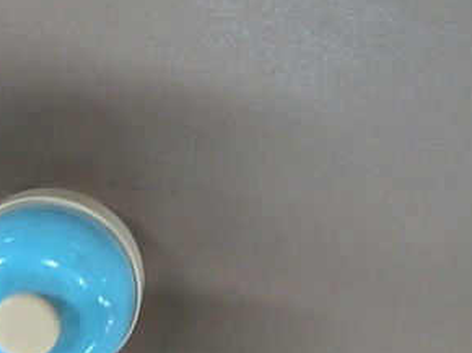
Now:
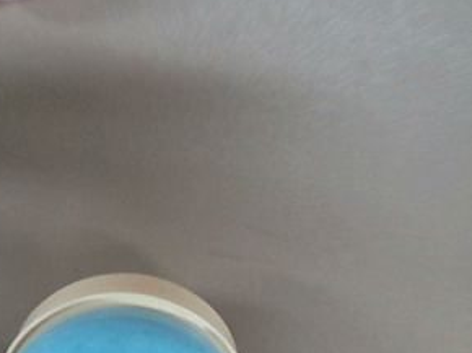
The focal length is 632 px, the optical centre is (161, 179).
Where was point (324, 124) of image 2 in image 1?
[220, 61]
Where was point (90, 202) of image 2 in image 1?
out of view
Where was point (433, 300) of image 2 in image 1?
[319, 235]
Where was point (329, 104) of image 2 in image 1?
[225, 43]
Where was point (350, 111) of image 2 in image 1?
[244, 50]
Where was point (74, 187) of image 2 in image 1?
out of view
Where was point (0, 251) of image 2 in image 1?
out of view
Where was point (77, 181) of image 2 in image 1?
out of view
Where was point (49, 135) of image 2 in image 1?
out of view
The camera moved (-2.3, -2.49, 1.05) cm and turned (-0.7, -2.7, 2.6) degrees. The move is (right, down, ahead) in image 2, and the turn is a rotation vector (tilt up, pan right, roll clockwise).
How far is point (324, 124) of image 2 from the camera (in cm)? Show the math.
Match in image 1: (220, 61)
Lens distortion: small
Corrected for the turn = (220, 61) rotated by (0.7, 2.7, -2.6) degrees = (245, 49)
Shift in x = 245 - 324 = -79 px
Pixels from centre = 245 - 161 = 84 px
Depth = (focal length * move right - pixels from centre * move ahead) / shift = (632 * (-2.3) - 84 * 1.05) / (-79) = (-1453.6 - 88.2) / (-79) = -1541.8 / (-79) = 19.5 cm
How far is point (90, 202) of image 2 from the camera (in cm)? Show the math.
Match in image 1: out of view, so can't triangulate
Depth: about 20.1 cm
